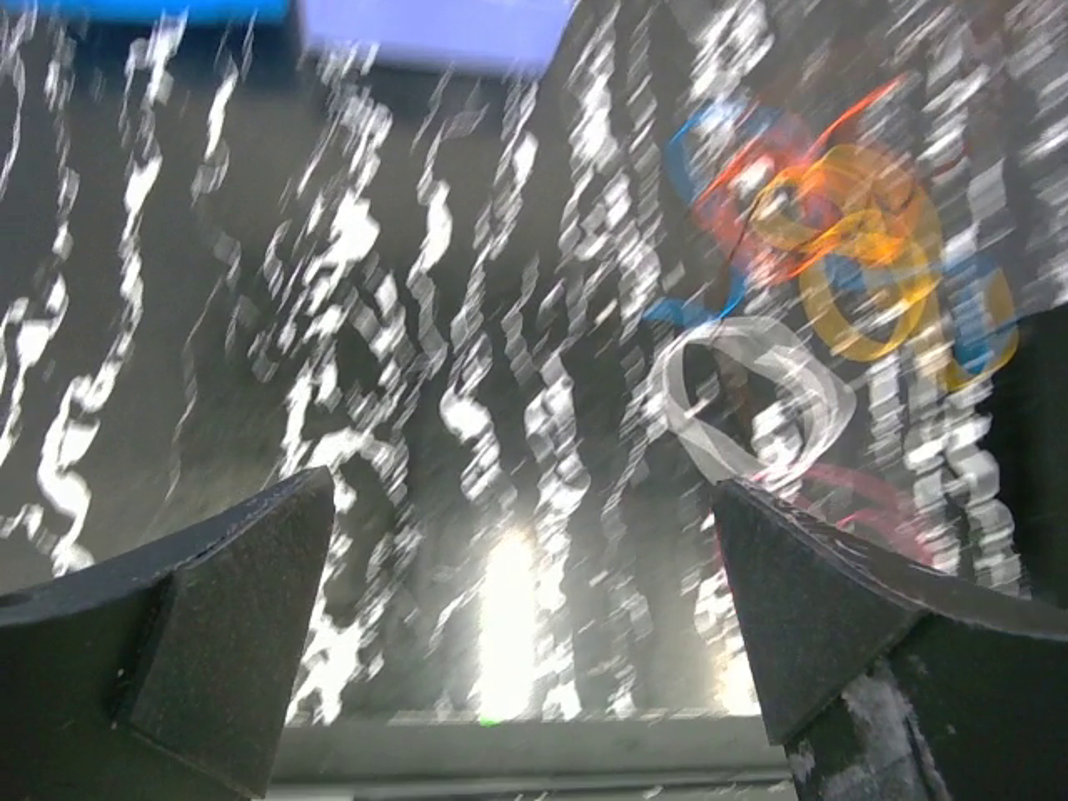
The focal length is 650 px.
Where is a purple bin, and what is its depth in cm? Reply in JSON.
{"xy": [503, 37], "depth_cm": 42.8}
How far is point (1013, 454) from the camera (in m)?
0.504
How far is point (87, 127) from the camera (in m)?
0.388
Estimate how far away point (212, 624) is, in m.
0.089
